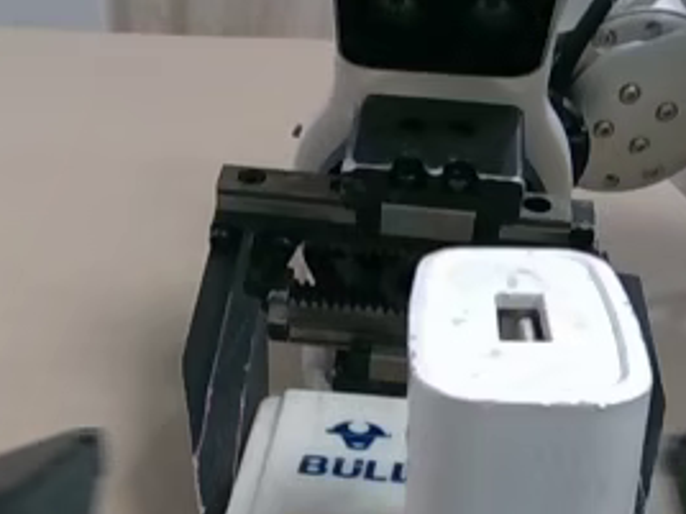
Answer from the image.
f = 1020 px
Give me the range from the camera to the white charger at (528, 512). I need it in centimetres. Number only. 10.0
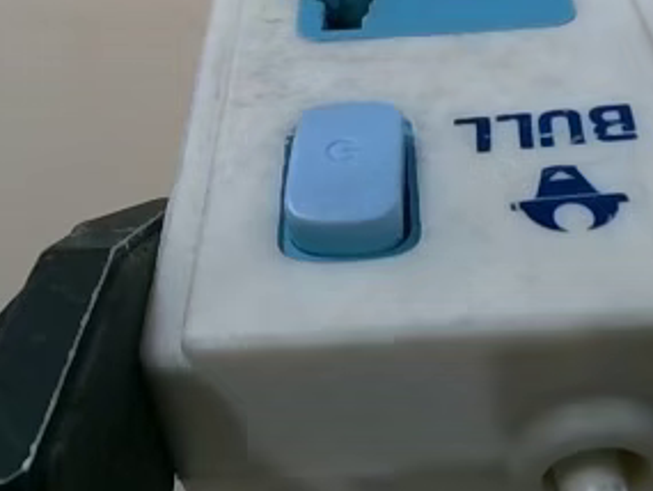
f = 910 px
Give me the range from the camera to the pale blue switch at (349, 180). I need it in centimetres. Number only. 7.9
